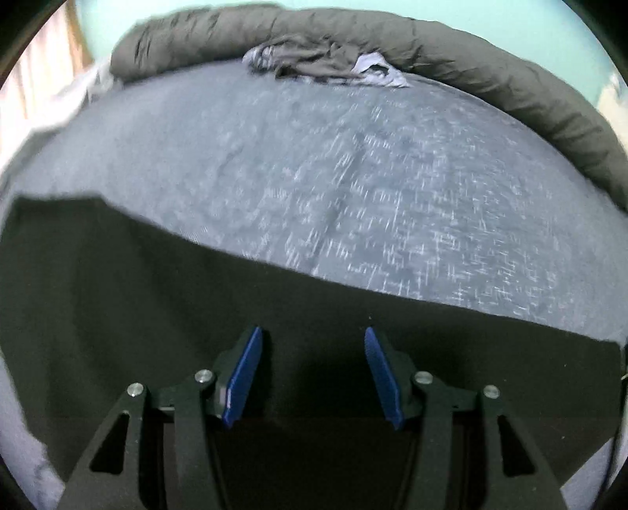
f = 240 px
**Work out how far the point at x=207, y=313 is from the camera's viewpoint. Report lengths in inches.**
5.0

**whether the point at x=480, y=195 is farther from the viewer than the point at x=235, y=448
Write 1 for yes and 0 for no.**
1

**Depth estimate for the point at x=177, y=225, please. Report lengths in inches.**
6.3

